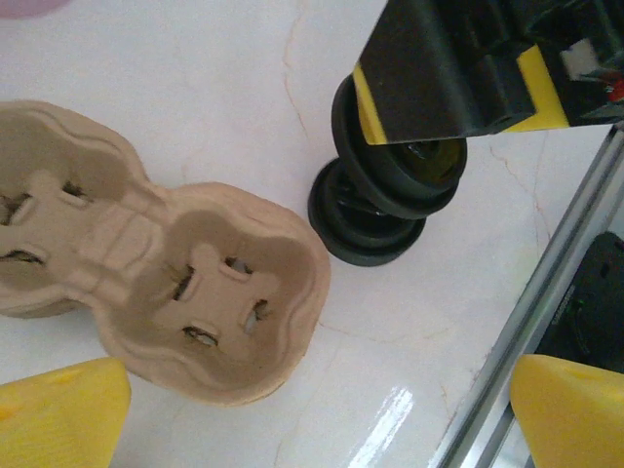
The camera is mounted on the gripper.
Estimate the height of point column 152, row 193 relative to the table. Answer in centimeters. It's 6.3 centimeters up.
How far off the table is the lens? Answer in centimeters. It's 26.2 centimeters up.
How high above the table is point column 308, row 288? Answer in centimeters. Its height is 6.7 centimeters.
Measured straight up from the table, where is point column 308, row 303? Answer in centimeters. Its height is 6.9 centimeters.
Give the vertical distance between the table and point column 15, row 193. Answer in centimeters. Its height is 2.9 centimeters.
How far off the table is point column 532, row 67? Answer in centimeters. It's 15.0 centimeters up.
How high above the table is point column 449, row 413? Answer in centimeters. Its height is 0.0 centimeters.
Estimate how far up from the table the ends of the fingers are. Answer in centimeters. The drop is 16.5 centimeters.
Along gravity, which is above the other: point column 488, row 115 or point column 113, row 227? It's point column 488, row 115.
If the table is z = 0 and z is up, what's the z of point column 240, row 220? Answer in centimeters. It's 6.3 centimeters up.
